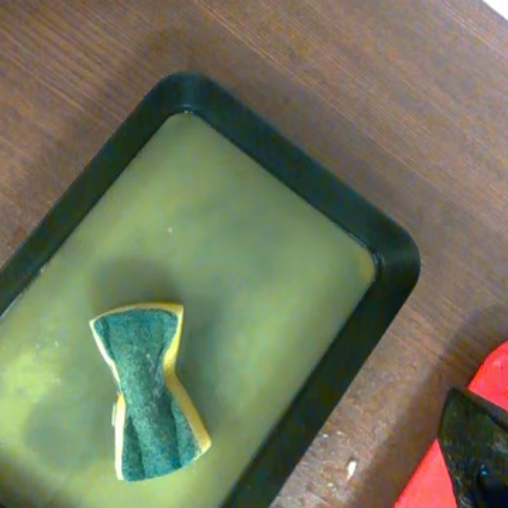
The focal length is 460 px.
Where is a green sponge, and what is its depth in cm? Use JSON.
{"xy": [162, 439], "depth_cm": 24.9}
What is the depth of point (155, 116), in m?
0.286
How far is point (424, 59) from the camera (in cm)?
33.7
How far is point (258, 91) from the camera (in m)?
0.317
